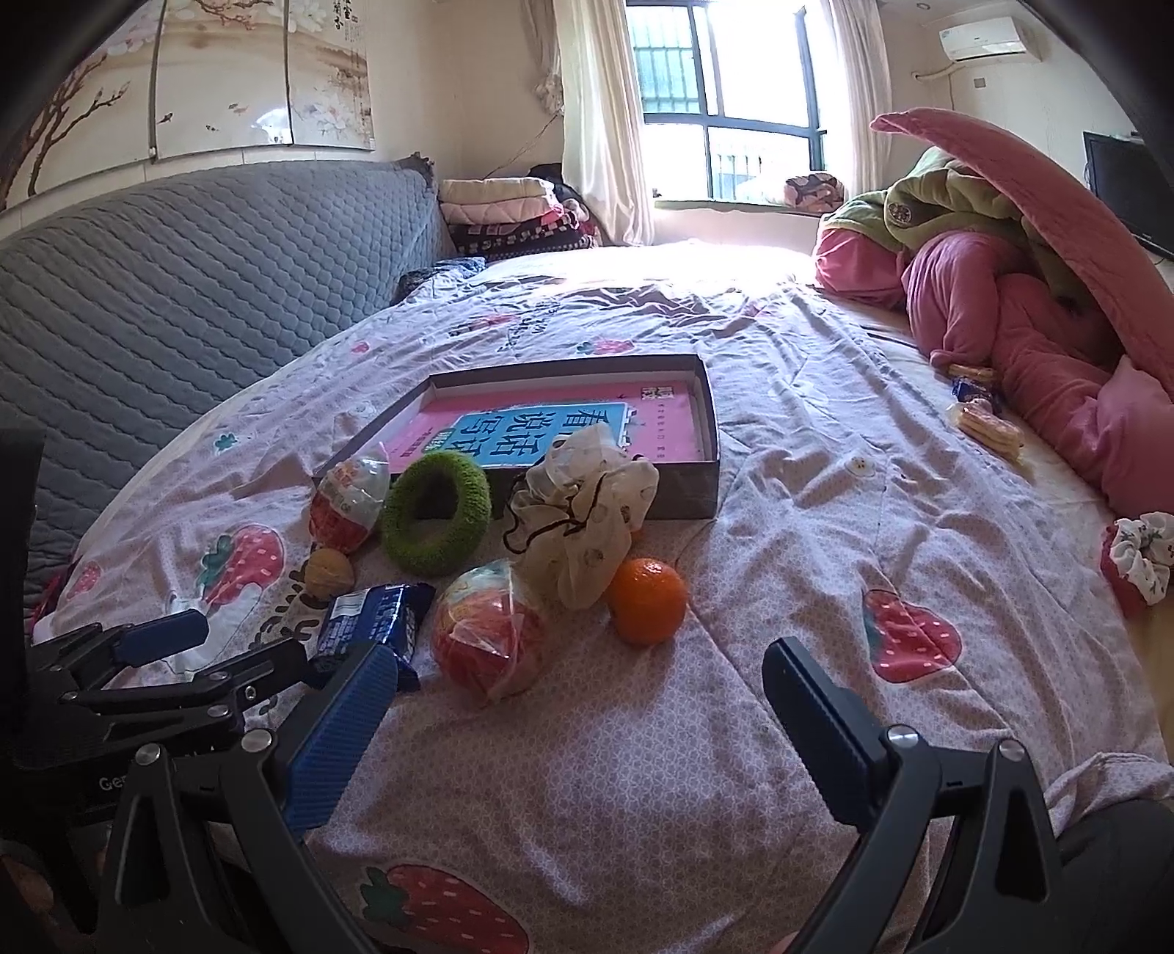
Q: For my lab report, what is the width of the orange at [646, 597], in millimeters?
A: Approximately 37 mm.
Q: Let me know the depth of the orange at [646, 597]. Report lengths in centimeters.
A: Approximately 19.5 cm.
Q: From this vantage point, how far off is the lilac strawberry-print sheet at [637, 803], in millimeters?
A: Approximately 144 mm.
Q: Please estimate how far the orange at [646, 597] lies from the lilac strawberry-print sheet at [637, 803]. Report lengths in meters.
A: Approximately 0.088 m.
